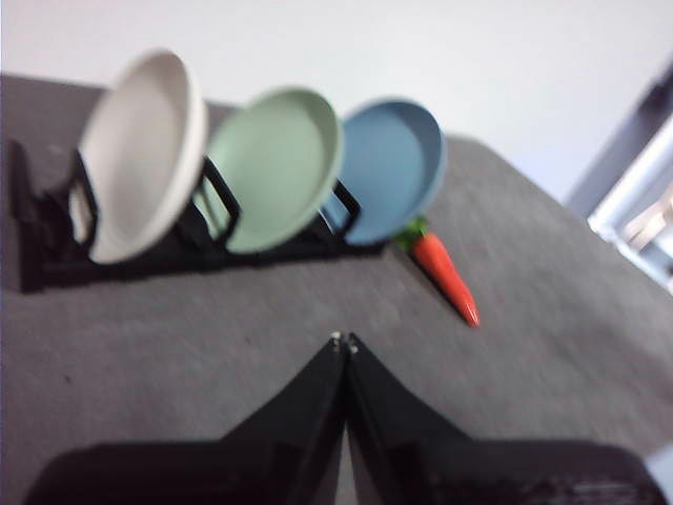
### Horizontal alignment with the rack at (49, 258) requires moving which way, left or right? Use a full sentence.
The lateral correction needed for the rack at (49, 258) is to the left.

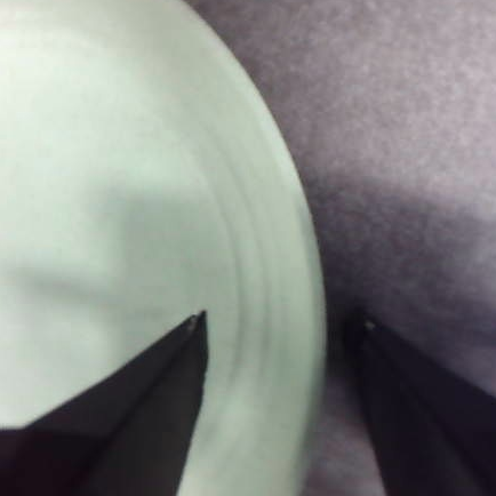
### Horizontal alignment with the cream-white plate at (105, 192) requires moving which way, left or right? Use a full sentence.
The lateral correction needed for the cream-white plate at (105, 192) is to the left.

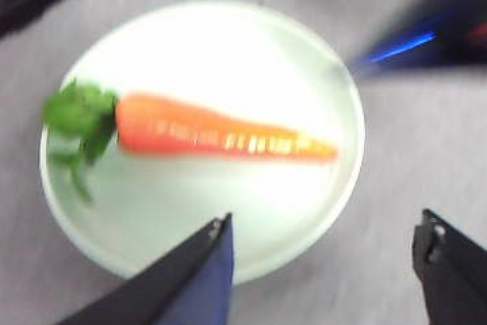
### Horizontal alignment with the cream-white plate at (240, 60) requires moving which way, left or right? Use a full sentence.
The lateral correction needed for the cream-white plate at (240, 60) is to the left.

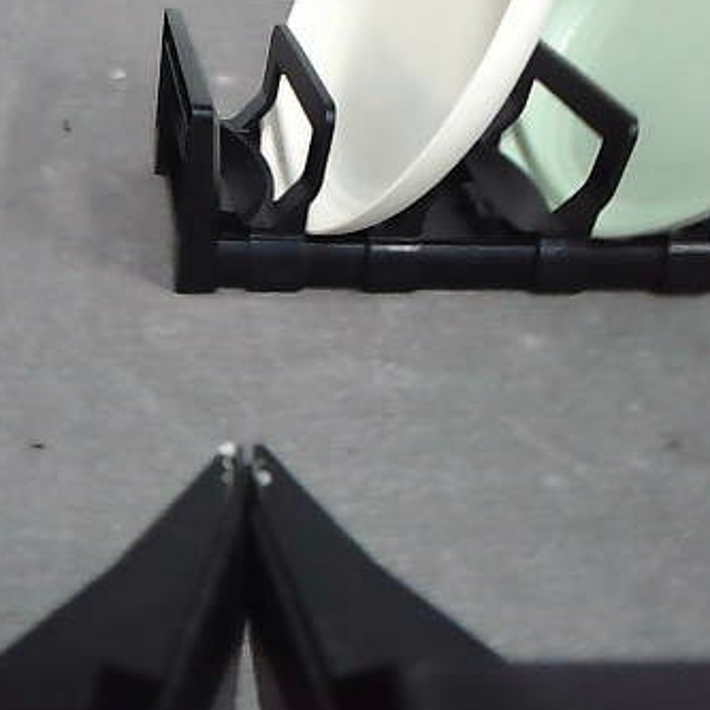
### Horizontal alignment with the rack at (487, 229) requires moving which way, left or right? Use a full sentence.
The lateral correction needed for the rack at (487, 229) is to the right.

